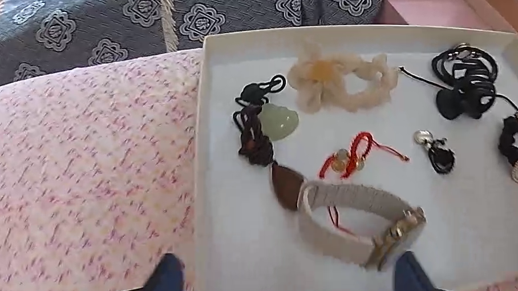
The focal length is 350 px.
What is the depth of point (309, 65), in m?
0.286
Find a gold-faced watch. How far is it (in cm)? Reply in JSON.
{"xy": [376, 252], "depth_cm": 18.8}
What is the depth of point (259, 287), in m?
0.210
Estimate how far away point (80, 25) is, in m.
0.501
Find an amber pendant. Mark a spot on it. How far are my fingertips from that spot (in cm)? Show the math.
Where the fingertips would meet: pixel (285, 261), depth ~ 13.1 cm
Amber pendant: pixel (287, 182), depth ~ 23.9 cm
Forward = object depth - fingertip depth = 23.9 - 13.1 = 10.8 cm
Right of the fingertips ~ 0.1 cm
Down from the fingertips ~ -2.6 cm
Straight-line distance = sqrt(forward**2 + right**2 + down**2) = sqrt(10.8**2 + 0.1**2 + (-2.6)**2) = 11.1 cm
